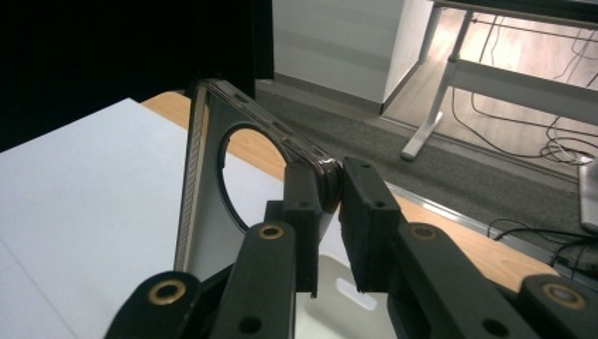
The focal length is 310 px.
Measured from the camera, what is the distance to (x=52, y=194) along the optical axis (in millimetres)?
446

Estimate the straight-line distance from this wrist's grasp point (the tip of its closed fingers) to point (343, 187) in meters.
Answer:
0.014

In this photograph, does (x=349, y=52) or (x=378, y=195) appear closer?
(x=378, y=195)

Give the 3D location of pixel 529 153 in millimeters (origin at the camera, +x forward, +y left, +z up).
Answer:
(1548, -1176, 80)

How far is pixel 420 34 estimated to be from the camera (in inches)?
77.08

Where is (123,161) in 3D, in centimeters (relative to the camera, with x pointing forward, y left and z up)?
(50.1, 28.7, 1.2)

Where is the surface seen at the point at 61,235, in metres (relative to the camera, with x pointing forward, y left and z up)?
(0.394, 0.307, -0.086)

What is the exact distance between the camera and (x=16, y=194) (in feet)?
1.459

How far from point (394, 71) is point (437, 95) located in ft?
0.918

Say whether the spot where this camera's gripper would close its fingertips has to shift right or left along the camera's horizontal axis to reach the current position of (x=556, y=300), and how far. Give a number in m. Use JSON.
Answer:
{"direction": "right", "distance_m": 0.036}

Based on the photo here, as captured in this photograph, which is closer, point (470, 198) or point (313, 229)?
point (313, 229)

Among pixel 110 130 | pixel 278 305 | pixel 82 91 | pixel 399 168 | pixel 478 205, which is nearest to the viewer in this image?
pixel 278 305

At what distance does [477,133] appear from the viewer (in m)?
1.660

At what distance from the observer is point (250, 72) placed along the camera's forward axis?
4.841 ft

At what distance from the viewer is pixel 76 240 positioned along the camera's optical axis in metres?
0.389

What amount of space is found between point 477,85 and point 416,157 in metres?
0.446

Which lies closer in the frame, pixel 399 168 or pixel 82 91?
pixel 82 91

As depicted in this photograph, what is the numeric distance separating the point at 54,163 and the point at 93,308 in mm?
292

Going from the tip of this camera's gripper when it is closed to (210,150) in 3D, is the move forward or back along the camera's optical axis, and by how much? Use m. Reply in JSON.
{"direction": "forward", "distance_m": 0.038}

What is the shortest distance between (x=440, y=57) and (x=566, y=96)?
4.131ft

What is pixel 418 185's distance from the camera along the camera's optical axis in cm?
137.3

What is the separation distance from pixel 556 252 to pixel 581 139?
89.4cm

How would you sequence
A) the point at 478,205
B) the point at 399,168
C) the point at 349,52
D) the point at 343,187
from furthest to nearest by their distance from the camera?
the point at 349,52 > the point at 399,168 > the point at 478,205 > the point at 343,187

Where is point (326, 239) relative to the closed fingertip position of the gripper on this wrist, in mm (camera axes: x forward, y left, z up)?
(288, -28, -85)

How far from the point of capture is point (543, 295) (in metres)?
0.054

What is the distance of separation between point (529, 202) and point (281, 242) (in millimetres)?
1604

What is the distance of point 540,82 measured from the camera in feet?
4.352
